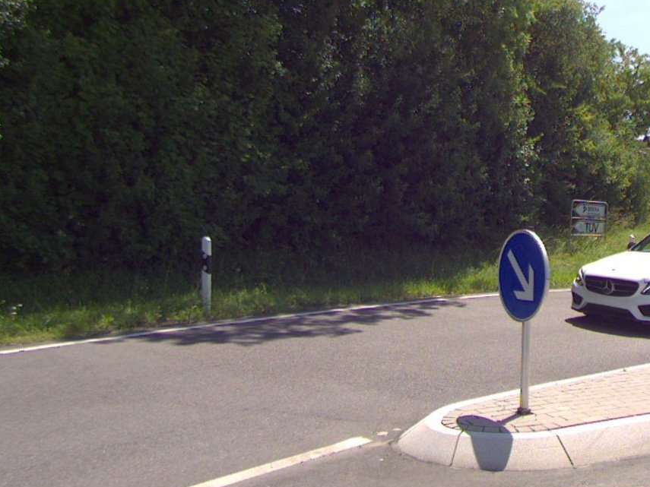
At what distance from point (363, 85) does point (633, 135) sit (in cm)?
1731

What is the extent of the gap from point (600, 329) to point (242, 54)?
831 centimetres

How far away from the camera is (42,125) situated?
40.1 ft

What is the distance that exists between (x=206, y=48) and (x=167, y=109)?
5.41 ft

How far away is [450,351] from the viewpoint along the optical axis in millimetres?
7875

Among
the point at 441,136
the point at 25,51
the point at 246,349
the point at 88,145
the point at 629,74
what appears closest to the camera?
the point at 246,349

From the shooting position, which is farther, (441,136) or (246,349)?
(441,136)

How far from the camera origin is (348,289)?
40.6 ft

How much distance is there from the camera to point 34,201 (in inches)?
472

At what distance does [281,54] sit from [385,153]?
2936mm

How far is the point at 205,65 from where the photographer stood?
1419cm

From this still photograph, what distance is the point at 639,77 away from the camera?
28.9 m

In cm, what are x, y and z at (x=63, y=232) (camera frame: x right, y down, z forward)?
(-389, -18, 1212)

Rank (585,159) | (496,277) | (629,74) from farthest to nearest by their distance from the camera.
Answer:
(629,74), (585,159), (496,277)

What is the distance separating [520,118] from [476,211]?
3130 millimetres

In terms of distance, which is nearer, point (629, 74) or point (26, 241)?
point (26, 241)

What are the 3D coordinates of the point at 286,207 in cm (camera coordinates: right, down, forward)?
(-71, -68, 1518)

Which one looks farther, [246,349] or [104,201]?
[104,201]

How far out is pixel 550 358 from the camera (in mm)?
7499

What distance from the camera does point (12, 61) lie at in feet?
37.7

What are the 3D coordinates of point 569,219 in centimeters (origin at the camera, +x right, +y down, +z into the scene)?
(667, -64, 1965)

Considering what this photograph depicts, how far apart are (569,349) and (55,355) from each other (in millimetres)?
5262

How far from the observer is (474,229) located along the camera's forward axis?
18513mm
